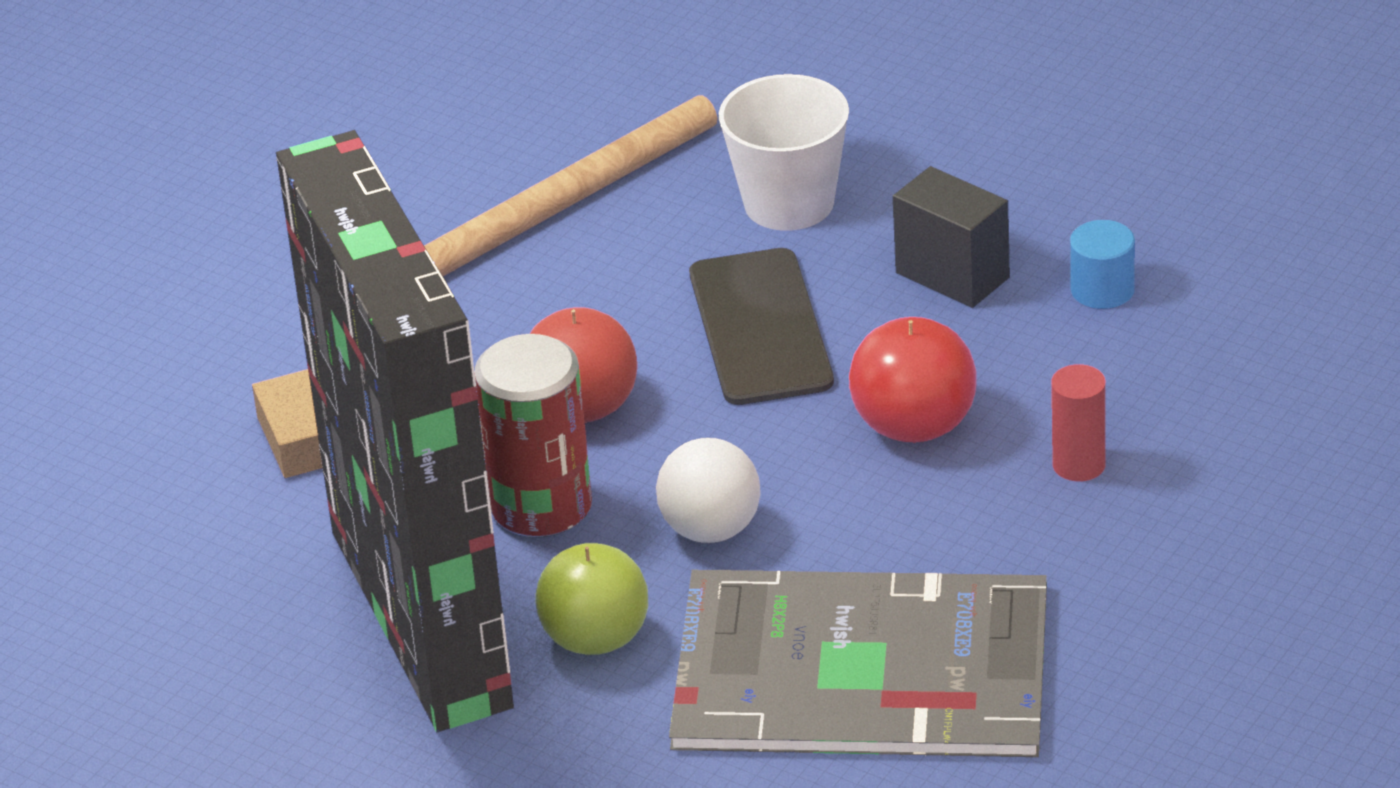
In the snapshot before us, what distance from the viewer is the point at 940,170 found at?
10.087 ft

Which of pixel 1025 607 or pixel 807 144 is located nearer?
pixel 1025 607

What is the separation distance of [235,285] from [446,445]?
534mm

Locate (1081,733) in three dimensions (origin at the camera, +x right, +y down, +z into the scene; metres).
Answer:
(0.232, 0.206, 2.741)

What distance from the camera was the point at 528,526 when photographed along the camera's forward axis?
2899 millimetres

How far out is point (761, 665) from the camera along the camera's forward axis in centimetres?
278.8

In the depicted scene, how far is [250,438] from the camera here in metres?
3.00

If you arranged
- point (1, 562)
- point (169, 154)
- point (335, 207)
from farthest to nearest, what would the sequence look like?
point (169, 154)
point (1, 562)
point (335, 207)

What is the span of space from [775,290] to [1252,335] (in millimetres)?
325

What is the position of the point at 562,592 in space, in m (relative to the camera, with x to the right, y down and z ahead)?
(-0.085, 0.123, 2.783)

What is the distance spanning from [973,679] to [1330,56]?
0.71 meters

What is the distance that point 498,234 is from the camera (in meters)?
3.13

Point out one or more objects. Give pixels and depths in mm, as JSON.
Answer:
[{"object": "ball", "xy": [708, 490], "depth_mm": 2851}, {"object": "cylinder", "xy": [1102, 264], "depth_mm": 3031}]

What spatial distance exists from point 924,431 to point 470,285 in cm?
37.3

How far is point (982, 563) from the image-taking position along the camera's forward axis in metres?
2.87

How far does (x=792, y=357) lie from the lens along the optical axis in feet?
9.92

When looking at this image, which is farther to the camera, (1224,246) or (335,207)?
(1224,246)

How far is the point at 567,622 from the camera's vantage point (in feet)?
9.13
